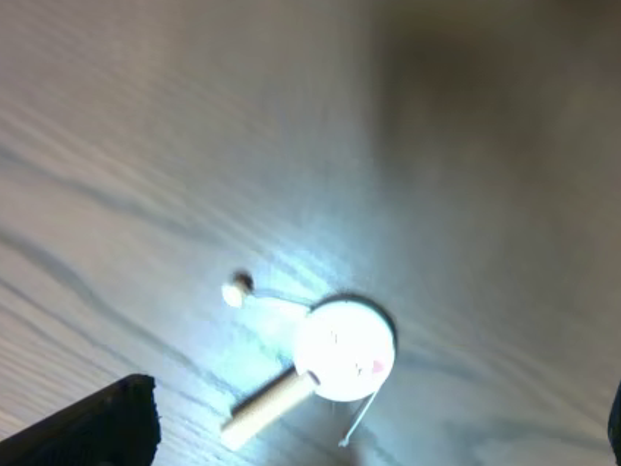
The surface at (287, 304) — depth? 0.247 meters
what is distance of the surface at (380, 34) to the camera 0.216 meters
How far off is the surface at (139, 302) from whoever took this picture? 0.262 meters
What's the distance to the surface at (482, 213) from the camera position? 0.221 meters
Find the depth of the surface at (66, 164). 0.256 meters
